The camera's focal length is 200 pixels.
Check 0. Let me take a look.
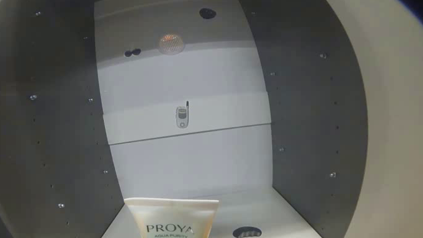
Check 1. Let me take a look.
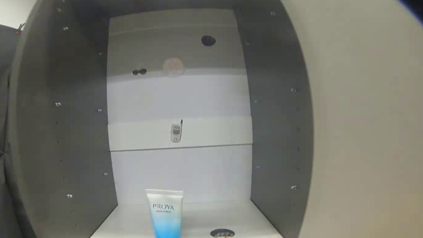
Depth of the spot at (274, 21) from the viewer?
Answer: Approximately 28.1 centimetres
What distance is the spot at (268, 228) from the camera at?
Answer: Approximately 30.8 centimetres
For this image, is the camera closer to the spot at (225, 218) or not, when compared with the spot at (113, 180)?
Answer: Yes
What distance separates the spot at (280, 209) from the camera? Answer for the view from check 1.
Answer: Approximately 29.7 centimetres
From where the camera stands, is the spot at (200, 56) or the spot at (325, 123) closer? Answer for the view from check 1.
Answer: The spot at (325, 123)
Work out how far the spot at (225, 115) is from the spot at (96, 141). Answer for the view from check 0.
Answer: Approximately 25.2 centimetres
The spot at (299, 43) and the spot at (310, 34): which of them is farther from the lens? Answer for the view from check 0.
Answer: The spot at (299, 43)
